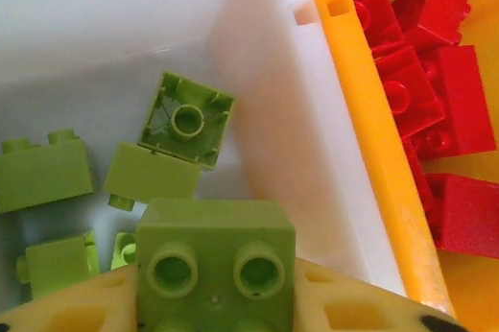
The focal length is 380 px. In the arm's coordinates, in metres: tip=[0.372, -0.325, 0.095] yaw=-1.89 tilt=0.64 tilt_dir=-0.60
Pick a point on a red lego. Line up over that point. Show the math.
Red lego: at (431, 10)
Where the gripper would land: (212, 279)
Error right in the picture ~ 0.107 m
Error up in the picture ~ 0.102 m
Picture right, in the arm's axes = (cos(yaw), sin(yaw)) = (cos(-1.89), sin(-1.89)) = (-0.314, -0.949)
Picture up, in the arm's axes = (-sin(yaw), cos(yaw)) = (0.949, -0.314)
Move = error right * picture right + error up * picture up = 0.107 * (-0.314, -0.949) + 0.102 * (0.949, -0.314) = (0.063, -0.134) m
New position = tip + move = (0.372, -0.325) + (0.063, -0.134) = (0.435, -0.459) m
Distance to move = sqrt(0.063**2 + (-0.134)**2) = 0.148 m
Lined up already (within 0.02 m)? 0.148 >= 0.02, so no
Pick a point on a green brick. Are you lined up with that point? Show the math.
Green brick: at (216, 291)
Where the gripper would land: (212, 279)
Error right in the picture ~ -0.004 m
Error up in the picture ~ 0.002 m
Picture right, in the arm's axes = (cos(yaw), sin(yaw)) = (cos(-1.89), sin(-1.89)) = (-0.314, -0.949)
Picture up, in the arm's axes = (-sin(yaw), cos(yaw)) = (0.949, -0.314)
Move = error right * picture right + error up * picture up = -0.004 * (-0.314, -0.949) + 0.002 * (0.949, -0.314) = (0.003, 0.003) m
New position = tip + move = (0.372, -0.325) + (0.003, 0.003) = (0.375, -0.322) m
Distance to move = sqrt(0.003**2 + 0.003**2) = 0.004 m
Lined up (within 0.02 m)? 0.004 < 0.02, so yes
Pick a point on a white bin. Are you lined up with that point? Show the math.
White bin: at (31, 35)
Where the gripper would land: (212, 279)
Error right in the picture ~ -0.054 m
Error up in the picture ~ 0.073 m
Picture right, in the arm's axes = (cos(yaw), sin(yaw)) = (cos(-1.89), sin(-1.89)) = (-0.314, -0.949)
Picture up, in the arm's axes = (-sin(yaw), cos(yaw)) = (0.949, -0.314)
Move = error right * picture right + error up * picture up = -0.054 * (-0.314, -0.949) + 0.073 * (0.949, -0.314) = (0.086, 0.028) m
New position = tip + move = (0.372, -0.325) + (0.086, 0.028) = (0.458, -0.297) m
Distance to move = sqrt(0.086**2 + 0.028**2) = 0.090 m
Lined up (within 0.02 m)? 0.090 >= 0.02, so no
